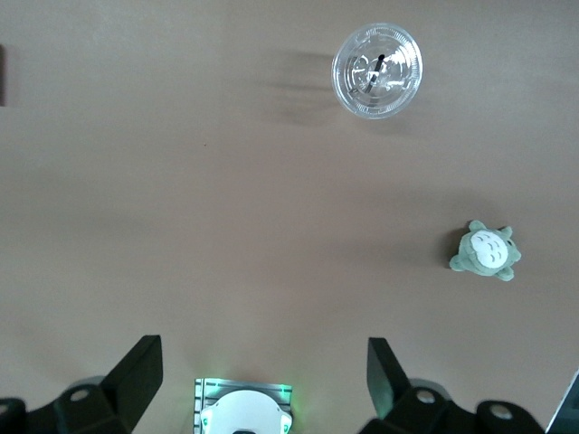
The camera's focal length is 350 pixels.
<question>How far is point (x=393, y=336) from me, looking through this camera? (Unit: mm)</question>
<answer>680 millimetres</answer>
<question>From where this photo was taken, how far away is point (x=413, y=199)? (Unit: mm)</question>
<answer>584 millimetres</answer>
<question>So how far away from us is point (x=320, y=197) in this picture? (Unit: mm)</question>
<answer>580 millimetres</answer>
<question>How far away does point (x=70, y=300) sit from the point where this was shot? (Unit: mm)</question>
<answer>638 millimetres</answer>
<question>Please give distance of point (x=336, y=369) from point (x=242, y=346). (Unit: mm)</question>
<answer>196 millimetres</answer>
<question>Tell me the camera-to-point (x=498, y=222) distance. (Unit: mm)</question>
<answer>601 millimetres</answer>
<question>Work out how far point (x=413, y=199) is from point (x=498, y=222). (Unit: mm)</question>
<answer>160 millimetres</answer>
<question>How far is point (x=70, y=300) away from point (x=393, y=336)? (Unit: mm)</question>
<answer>613 millimetres</answer>
